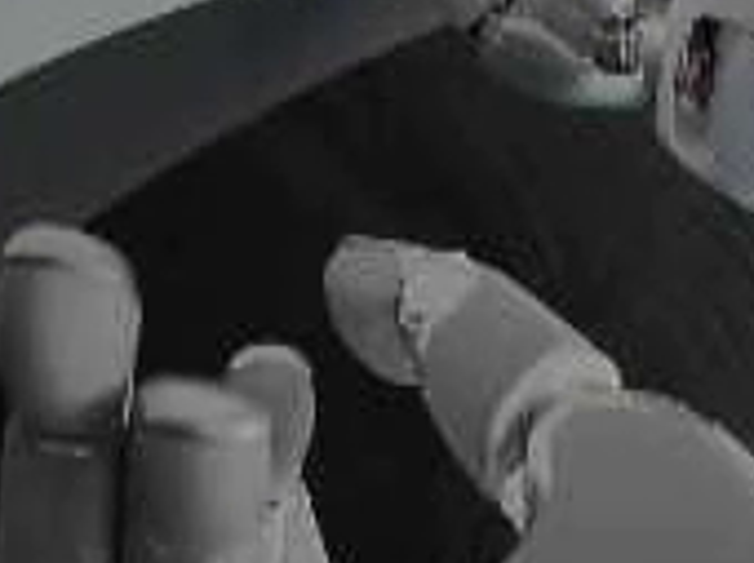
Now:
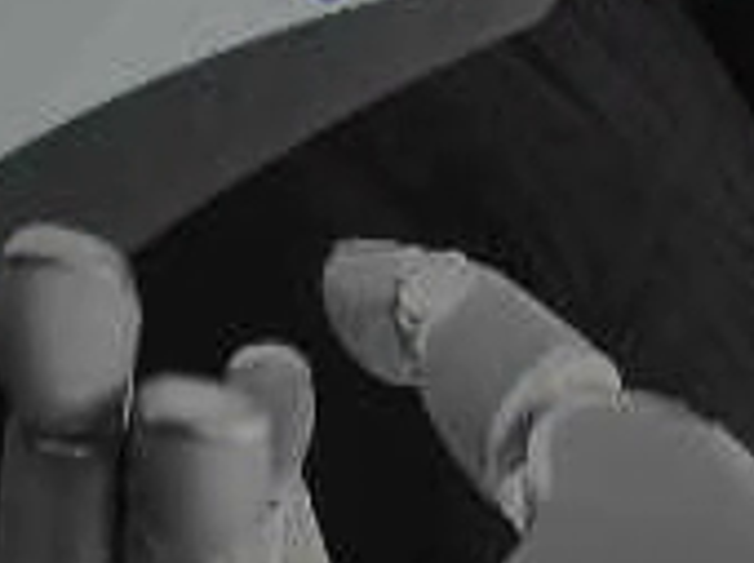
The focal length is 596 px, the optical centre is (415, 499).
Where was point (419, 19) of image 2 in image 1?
out of view
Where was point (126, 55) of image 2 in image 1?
[64, 14]
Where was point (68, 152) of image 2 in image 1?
[8, 115]
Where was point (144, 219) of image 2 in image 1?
[92, 185]
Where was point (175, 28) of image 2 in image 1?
out of view
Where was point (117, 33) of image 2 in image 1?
out of view
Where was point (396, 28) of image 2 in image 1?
out of view
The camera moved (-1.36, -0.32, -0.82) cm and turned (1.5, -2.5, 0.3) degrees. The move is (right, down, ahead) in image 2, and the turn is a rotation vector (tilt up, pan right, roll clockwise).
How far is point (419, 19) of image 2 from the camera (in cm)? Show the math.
Same point in image 1: out of view, so can't triangulate
Depth ≈ 42.4 cm
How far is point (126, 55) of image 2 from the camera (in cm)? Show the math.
Same point in image 1: (64, 14)
Lens distortion: too large to triangulate
Depth ≈ 19.3 cm
